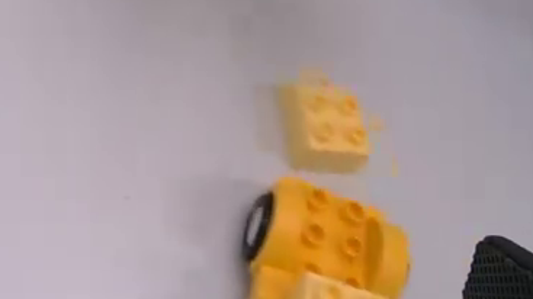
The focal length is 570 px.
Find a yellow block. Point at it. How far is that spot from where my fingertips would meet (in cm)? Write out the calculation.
Where the fingertips would meet: at (198, 272), depth ≈ 9.5 cm
Yellow block: at (326, 134), depth ≈ 25.4 cm
Ahead = object depth - fingertip depth = 25.4 - 9.5 = 15.9 cm
Right of the fingertips ≈ 5.8 cm
Down from the fingertips ≈ -0.4 cm
Straight-line distance = sqrt(ahead^2 + right^2 + down^2) = sqrt(15.9^2 + 5.8^2 + (-0.4)^2) = 16.9 cm
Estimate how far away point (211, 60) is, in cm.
29.5
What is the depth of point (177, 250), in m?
0.22
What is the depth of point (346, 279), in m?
0.21
